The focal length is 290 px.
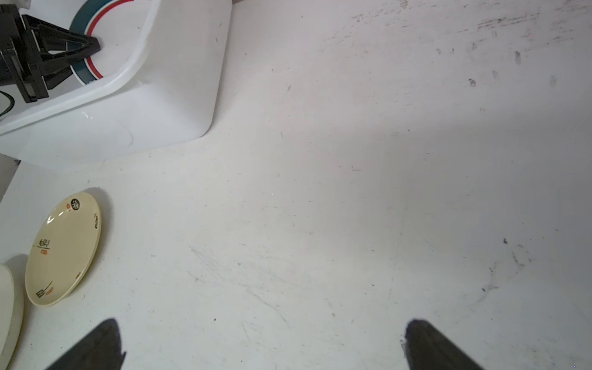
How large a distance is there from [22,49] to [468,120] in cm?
47.3

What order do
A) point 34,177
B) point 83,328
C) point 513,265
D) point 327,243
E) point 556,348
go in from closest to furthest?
point 556,348, point 513,265, point 327,243, point 83,328, point 34,177

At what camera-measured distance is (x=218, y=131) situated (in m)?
0.381

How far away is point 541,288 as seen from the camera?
22.3 centimetres

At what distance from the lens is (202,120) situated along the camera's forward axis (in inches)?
14.28

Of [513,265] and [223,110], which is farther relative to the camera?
[223,110]

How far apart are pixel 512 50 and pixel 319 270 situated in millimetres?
254

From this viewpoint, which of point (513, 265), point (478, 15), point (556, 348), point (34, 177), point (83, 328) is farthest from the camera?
point (34, 177)

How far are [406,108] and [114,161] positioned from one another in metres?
0.426

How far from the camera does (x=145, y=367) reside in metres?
0.293

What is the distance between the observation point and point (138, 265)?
1.126 feet

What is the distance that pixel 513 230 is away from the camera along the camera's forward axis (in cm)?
23.9

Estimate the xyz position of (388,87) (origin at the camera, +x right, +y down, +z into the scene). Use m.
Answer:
(0.094, -0.095, 0.317)

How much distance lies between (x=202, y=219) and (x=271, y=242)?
0.311ft

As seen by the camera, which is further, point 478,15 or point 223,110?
point 223,110

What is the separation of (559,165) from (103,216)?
50.4 cm

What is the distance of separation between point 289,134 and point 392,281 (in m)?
0.175

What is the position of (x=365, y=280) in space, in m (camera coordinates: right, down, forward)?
(0.055, 0.073, 0.259)

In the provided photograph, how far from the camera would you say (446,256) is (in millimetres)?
247

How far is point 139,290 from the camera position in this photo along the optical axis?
32.9 centimetres

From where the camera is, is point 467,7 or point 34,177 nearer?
point 467,7

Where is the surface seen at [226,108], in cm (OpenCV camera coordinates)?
(-9.7, -9.8, 39.1)

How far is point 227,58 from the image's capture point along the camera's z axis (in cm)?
43.2
